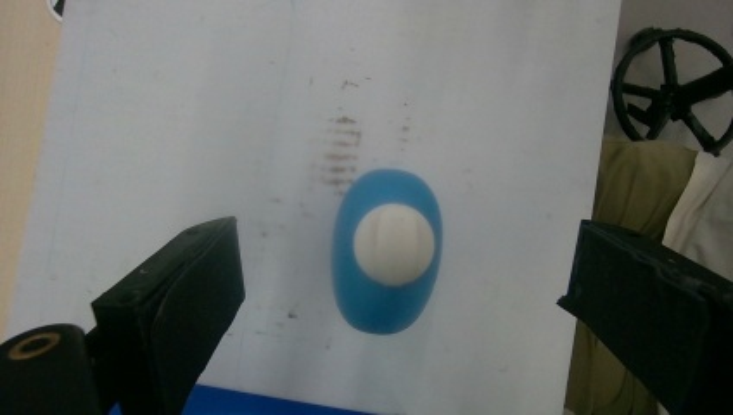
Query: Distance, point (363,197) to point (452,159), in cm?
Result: A straight line from point (363,197) to point (452,159) would be 19.5 cm long.
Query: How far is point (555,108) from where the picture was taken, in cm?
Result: The camera sees point (555,108) at a depth of 34.7 cm.
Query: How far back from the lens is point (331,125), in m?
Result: Point (331,125) sits 0.340 m from the camera.
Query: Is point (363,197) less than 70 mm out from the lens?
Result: no
